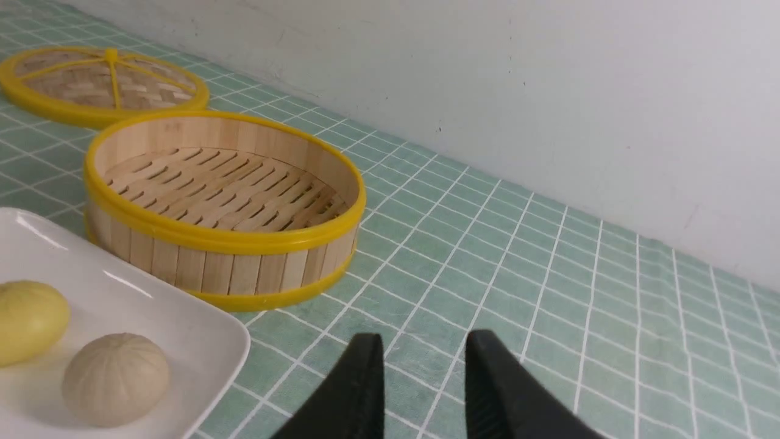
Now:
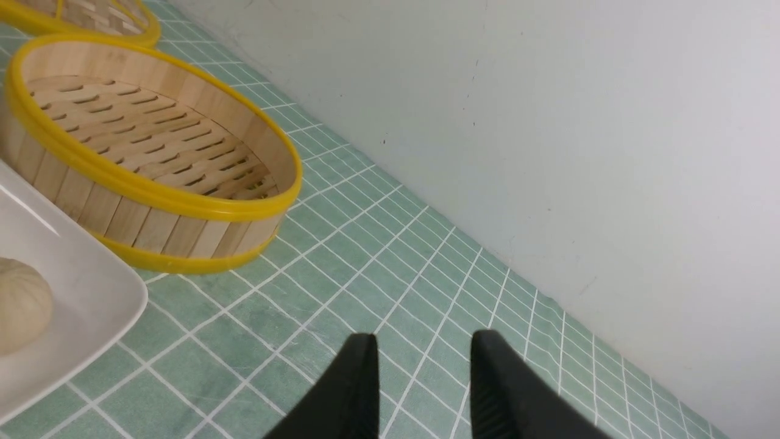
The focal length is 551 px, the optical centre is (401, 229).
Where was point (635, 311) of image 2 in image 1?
[751, 230]
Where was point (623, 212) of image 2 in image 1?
[710, 130]
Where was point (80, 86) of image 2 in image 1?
[150, 163]
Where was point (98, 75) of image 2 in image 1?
[162, 148]
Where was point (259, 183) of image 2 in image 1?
[329, 204]
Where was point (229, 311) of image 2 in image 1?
[329, 332]
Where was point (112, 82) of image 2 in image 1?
[176, 150]
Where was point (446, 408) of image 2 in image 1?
[565, 379]
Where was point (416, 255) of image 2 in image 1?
[499, 233]
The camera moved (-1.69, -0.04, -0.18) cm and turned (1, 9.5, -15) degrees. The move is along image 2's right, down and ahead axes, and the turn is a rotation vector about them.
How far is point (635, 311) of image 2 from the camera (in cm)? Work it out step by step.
Match in image 1: (751, 230)
Lens distortion: small
Without the rotation = (751, 230) rotated by (-1, -9.5, 15) degrees = (623, 311)
Disparity in x = 623 − 635 = -12 px
Pixels from centre = 623 − 401 = 222 px
Depth = (focal length × move right − pixels from centre × move ahead) ÷ disparity = (551 × (-1.69) − 222 × (-0.18)) ÷ (-12) = (-931.19 − (-39.96)) ÷ (-12) = -891.23 ÷ (-12) = 74.3 cm
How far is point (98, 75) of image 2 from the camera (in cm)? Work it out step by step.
Match in image 1: (162, 148)
Lens distortion: small
Without the rotation = (162, 148) rotated by (-1, -9.5, 15) degrees = (78, 74)
Disparity in x = 78 − 98 = -20 px
Pixels from centre = 78 − 401 = -323 px
Depth = (focal length × move right − pixels from centre × move ahead) ÷ disparity = (551 × (-1.69) − (-323) × (-0.18)) ÷ (-20) = (-931.19 − 58.14) ÷ (-20) = -989.33 ÷ (-20) = 49.5 cm
